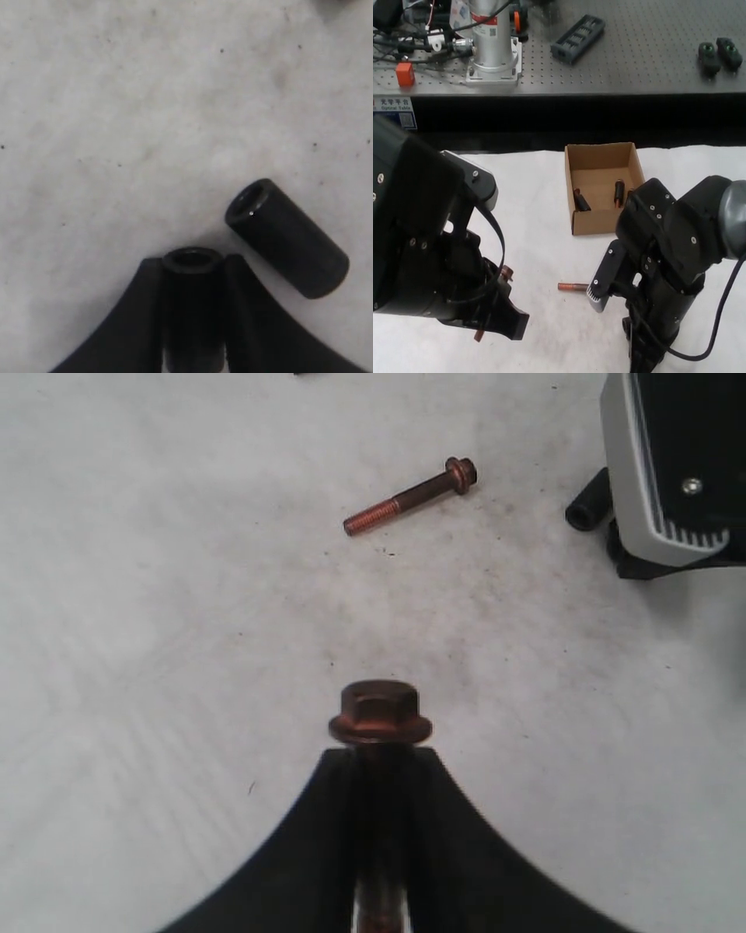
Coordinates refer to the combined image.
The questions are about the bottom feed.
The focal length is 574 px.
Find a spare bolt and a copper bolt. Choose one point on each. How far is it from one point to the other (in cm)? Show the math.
Spare bolt: at (411, 496), depth ≈ 28.6 cm
Copper bolt: at (381, 714), depth ≈ 10.6 cm
Difference in the image plane ≈ 8.3 cm
Depth difference = 28.6 − 10.6 = 18.0 cm
Straight-line distance = √(difference in the image plane² + depth difference²) = √(8.3² + 18.0²) = 19.8 cm
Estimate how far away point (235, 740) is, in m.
0.253
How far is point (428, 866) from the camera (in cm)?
7.7
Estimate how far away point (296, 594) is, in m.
0.274
